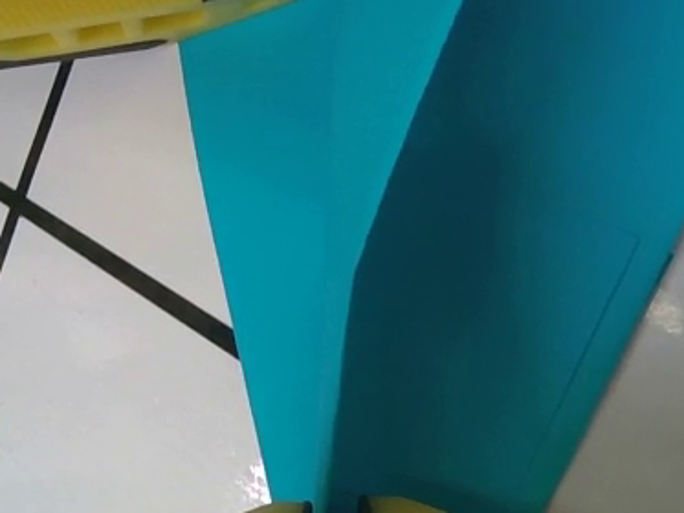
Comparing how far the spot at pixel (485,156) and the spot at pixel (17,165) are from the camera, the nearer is the spot at pixel (485,156).
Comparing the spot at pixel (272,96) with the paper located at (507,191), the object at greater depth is the spot at pixel (272,96).
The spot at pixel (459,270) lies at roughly nine centimetres from the camera.
